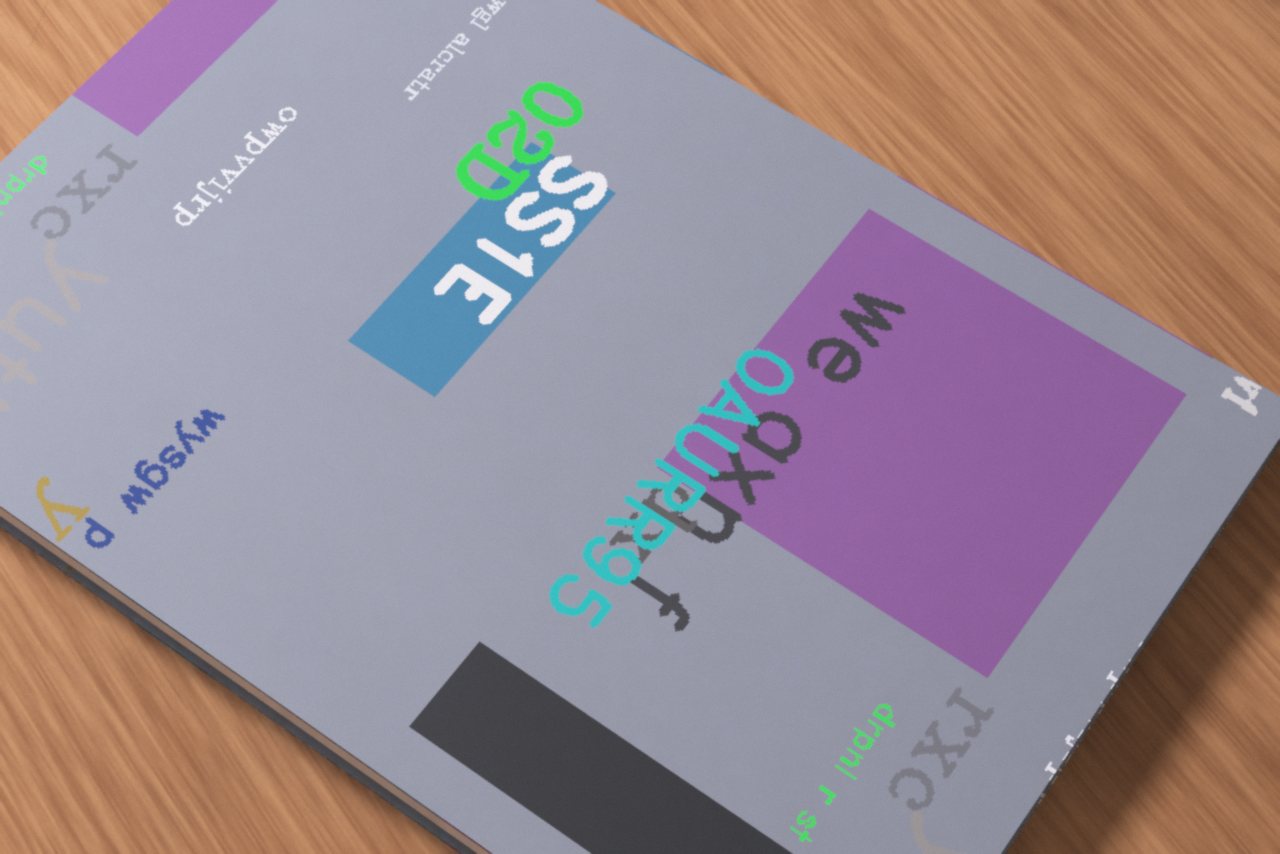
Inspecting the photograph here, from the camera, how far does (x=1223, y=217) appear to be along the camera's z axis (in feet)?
1.530

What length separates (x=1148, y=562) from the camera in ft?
1.362

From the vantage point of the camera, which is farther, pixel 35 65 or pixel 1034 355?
pixel 35 65

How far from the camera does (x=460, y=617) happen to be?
407 mm

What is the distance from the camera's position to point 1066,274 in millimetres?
444

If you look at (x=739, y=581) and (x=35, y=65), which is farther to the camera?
(x=35, y=65)

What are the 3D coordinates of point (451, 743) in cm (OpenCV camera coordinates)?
(-3.1, 5.2, 39.5)

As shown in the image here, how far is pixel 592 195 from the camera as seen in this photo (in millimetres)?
450

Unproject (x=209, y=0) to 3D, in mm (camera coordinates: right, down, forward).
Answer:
(-84, -83, 471)

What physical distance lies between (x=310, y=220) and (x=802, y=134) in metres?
0.094

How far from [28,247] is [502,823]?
0.142 metres

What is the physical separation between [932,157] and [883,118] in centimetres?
1.3

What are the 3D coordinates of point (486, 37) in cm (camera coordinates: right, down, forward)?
(-3.0, -7.6, 46.8)

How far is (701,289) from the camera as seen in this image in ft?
1.446

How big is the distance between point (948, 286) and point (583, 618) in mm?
95

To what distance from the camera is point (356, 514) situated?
0.416m

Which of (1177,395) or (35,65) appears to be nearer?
(1177,395)

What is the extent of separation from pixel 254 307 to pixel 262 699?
7.3 centimetres

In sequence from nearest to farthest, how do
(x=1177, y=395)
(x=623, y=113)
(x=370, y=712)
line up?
(x=370, y=712) → (x=1177, y=395) → (x=623, y=113)

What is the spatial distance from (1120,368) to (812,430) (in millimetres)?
58

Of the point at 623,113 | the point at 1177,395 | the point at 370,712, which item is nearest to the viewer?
the point at 370,712

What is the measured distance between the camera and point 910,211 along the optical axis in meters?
0.451

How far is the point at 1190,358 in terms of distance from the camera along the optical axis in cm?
43.6
